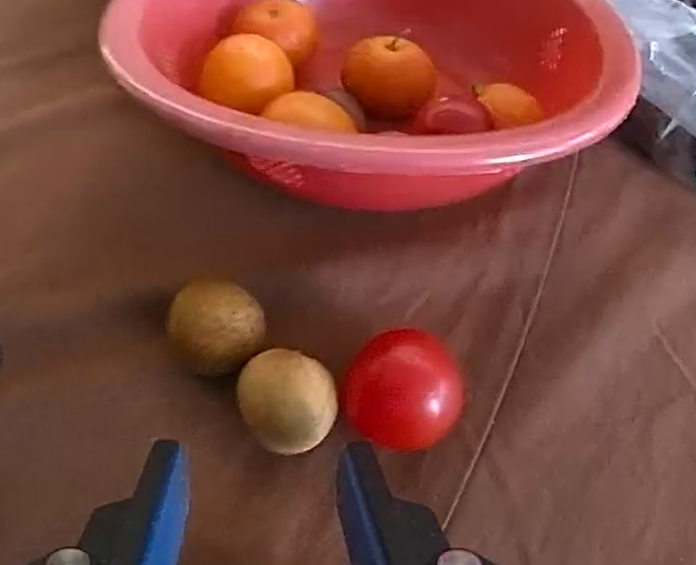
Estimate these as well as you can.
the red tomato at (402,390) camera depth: 13.3 cm
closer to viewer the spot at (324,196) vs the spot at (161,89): the spot at (161,89)
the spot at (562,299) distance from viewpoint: 18.0 cm
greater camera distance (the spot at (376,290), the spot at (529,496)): the spot at (376,290)
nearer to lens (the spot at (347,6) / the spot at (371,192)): the spot at (371,192)
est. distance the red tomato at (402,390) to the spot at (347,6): 20.5 cm
